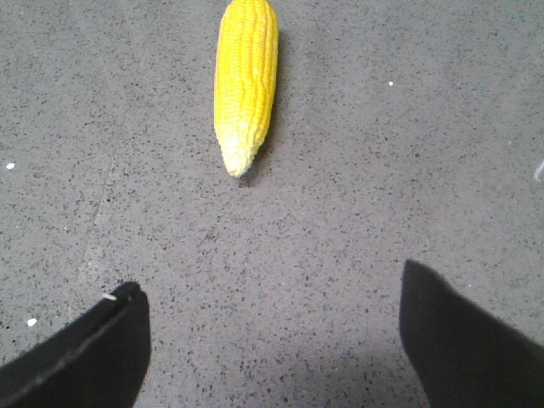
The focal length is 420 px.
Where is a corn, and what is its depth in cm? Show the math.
Pixel: (246, 65)
Edges: (215, 85), (274, 90)
Span in the image = sqrt((274 - 215)^2 + (90 - 85)^2) = 59 px
Physical span: about 4.6 cm
Distance = focal length * physical span / span in the image = 420 * 4.6 / 59 = 32.7 cm
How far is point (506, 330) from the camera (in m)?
0.08
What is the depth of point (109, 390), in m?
0.09
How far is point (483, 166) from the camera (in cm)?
31.5
